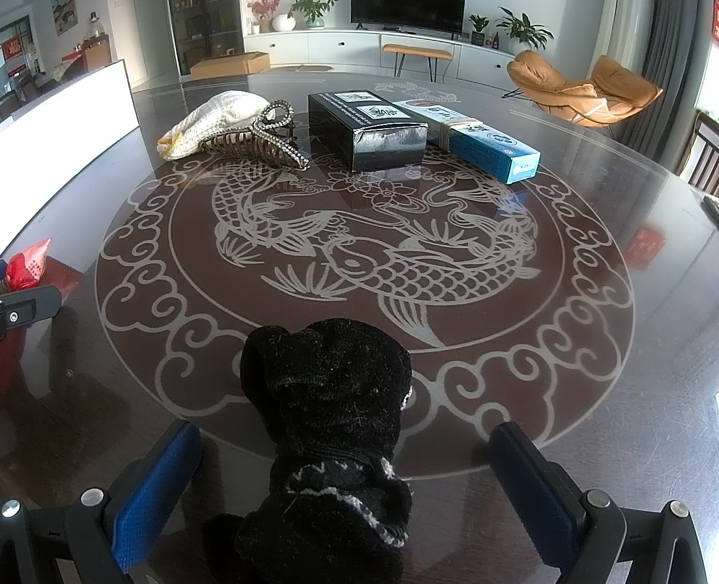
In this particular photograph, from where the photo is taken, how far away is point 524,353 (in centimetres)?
12.9

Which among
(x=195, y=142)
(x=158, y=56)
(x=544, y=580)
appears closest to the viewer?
(x=544, y=580)

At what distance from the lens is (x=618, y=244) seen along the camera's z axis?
0.190m

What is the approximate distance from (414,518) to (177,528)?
0.077m

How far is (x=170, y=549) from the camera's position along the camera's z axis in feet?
0.240

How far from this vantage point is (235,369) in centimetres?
12.0

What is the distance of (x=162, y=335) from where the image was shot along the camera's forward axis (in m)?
0.129

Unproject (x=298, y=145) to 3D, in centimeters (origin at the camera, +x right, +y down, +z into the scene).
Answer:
(-4.6, -11.6, 24.9)

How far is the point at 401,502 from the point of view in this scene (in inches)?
2.78

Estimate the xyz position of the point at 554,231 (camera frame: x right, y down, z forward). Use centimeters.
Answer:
(12.3, -4.0, 18.9)

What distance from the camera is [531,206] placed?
206 millimetres

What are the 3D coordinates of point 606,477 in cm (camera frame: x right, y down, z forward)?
(9.7, 6.8, 9.2)

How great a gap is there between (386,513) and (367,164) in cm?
20.0

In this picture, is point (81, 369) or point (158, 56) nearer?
point (81, 369)

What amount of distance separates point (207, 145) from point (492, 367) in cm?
25.1

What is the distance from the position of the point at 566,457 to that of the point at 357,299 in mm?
107

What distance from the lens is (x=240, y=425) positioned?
0.106 metres

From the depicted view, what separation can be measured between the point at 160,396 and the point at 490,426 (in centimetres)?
12.4

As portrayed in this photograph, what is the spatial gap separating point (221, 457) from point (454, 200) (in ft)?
0.608

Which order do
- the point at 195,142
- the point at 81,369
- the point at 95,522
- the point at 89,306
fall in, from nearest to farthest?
the point at 95,522 → the point at 81,369 → the point at 89,306 → the point at 195,142

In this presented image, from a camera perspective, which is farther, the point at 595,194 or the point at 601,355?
the point at 595,194

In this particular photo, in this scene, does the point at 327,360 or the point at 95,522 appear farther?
the point at 327,360

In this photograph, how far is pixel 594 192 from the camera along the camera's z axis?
0.778ft
